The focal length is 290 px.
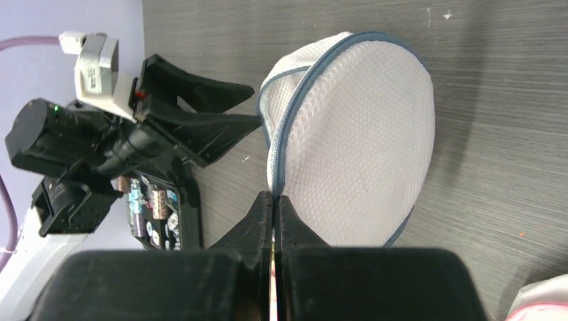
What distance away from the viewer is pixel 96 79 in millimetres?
249

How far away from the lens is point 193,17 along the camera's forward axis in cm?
56.3

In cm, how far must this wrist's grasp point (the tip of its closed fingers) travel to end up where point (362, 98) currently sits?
7.6

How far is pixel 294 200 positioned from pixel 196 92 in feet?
0.813

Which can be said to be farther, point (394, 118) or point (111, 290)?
point (394, 118)

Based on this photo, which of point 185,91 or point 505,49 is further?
point 185,91

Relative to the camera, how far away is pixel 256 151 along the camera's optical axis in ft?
1.620

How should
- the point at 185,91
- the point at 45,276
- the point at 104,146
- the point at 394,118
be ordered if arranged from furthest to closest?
the point at 45,276
the point at 185,91
the point at 104,146
the point at 394,118

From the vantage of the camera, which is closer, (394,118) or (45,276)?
(394,118)

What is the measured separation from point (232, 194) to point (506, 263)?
430 millimetres

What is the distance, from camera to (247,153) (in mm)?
513

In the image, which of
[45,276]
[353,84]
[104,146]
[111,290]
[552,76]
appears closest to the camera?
[111,290]

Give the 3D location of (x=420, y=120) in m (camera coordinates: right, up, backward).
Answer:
(0.105, 0.033, -0.215)

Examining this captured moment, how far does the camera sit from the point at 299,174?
143 mm

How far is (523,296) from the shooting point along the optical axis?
0.239 metres

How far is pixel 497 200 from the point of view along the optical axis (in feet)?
0.873

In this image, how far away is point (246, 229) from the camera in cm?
9.4

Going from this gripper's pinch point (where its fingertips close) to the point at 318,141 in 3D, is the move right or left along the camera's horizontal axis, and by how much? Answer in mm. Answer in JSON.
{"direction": "right", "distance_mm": 22}

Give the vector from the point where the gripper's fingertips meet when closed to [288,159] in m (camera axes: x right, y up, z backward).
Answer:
(0.007, 0.020, 0.013)

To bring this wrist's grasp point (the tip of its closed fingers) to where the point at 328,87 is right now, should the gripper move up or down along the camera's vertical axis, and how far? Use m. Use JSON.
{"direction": "up", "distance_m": 0.057}

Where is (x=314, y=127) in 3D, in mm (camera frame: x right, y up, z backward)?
(17, 18, -143)

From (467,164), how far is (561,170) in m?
0.065

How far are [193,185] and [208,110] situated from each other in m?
0.331

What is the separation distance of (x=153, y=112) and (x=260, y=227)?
0.217 metres

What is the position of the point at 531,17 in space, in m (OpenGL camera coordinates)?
(0.201, 0.118, -0.231)

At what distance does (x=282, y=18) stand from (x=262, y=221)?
384 millimetres

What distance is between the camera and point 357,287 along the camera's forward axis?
1.25 inches
